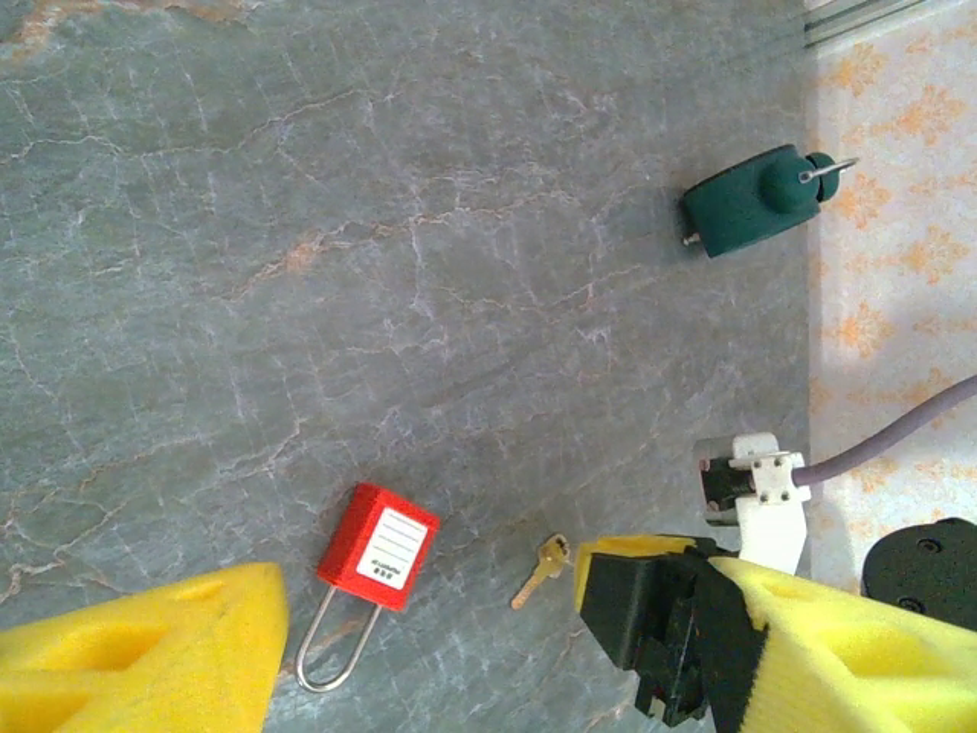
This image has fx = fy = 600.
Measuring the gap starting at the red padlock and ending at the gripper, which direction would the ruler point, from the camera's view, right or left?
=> right
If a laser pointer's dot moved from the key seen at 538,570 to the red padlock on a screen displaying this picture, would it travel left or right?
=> left
